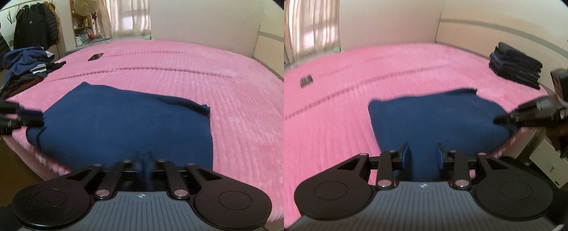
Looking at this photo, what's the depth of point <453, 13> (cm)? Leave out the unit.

127.6

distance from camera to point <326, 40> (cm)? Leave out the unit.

128.2

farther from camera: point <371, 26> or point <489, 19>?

point <371, 26>

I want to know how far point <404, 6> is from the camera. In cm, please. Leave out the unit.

116.8

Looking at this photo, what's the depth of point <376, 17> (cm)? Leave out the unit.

109.9

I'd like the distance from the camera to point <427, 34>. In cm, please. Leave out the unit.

155.6

